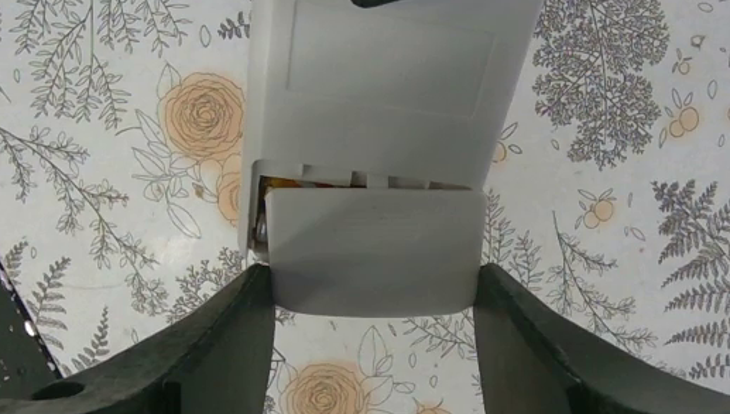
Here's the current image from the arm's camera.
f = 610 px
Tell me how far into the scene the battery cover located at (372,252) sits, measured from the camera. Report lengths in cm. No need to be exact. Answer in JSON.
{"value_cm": 14}
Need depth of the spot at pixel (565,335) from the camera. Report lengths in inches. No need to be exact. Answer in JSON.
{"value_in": 4}
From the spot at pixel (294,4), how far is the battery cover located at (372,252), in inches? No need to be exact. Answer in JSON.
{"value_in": 2}
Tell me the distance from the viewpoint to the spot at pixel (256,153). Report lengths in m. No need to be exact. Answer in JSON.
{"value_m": 0.13}
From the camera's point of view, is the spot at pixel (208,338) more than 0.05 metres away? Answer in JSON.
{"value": true}
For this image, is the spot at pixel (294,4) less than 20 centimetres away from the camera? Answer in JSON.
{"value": true}
